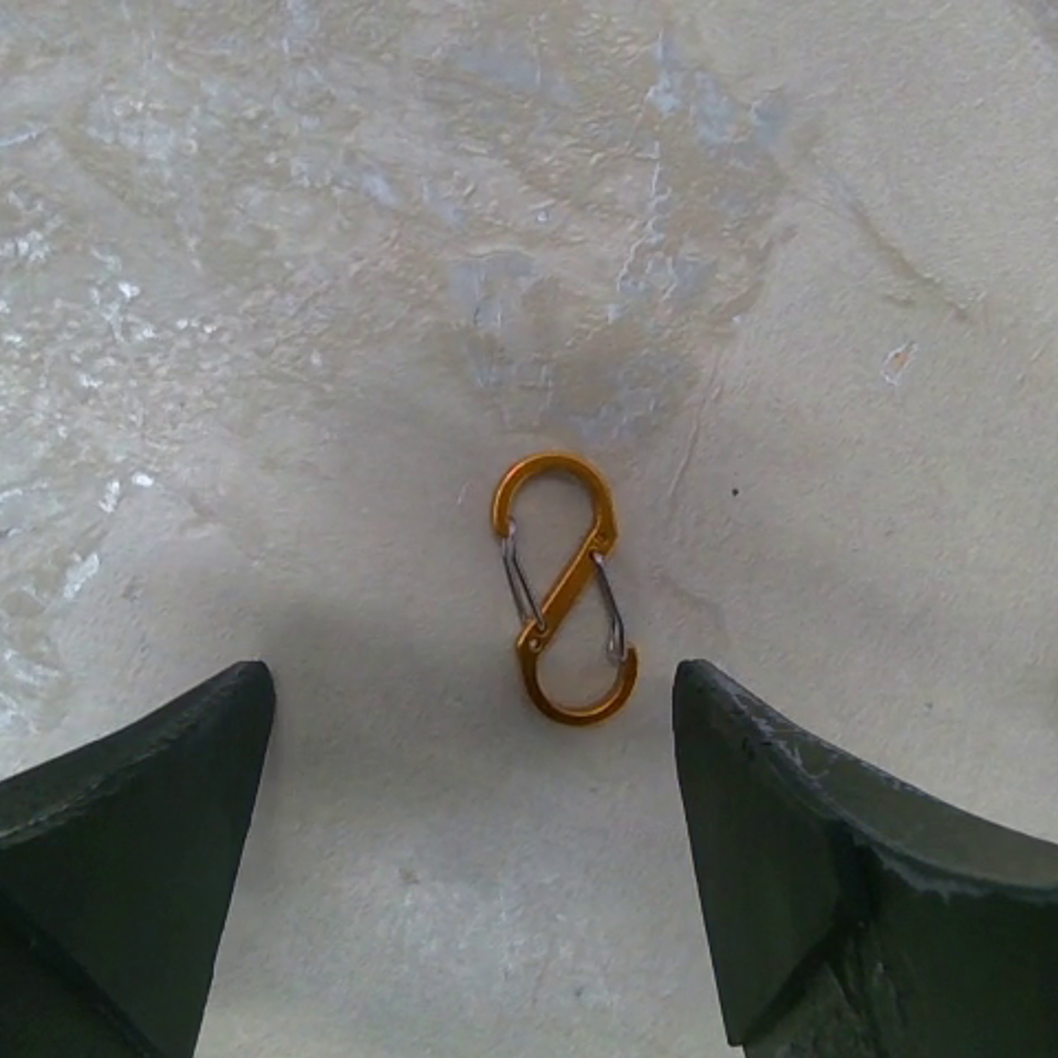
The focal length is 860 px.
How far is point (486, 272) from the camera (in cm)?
15.5
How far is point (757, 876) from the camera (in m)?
0.097
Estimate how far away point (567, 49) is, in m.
0.154
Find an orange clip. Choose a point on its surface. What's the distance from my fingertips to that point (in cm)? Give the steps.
Where the fingertips would meet: pixel (470, 681), depth ≈ 14.8 cm
Orange clip: pixel (543, 618), depth ≈ 15.9 cm
Ahead = object depth − fingertip depth = 15.9 − 14.8 = 1.1 cm
Right of the fingertips ≈ 1.3 cm
Down from the fingertips ≈ -1.0 cm
Straight-line distance = √(ahead² + right² + down²) = √(1.1² + 1.3² + (-1.0)²) = 2.0 cm
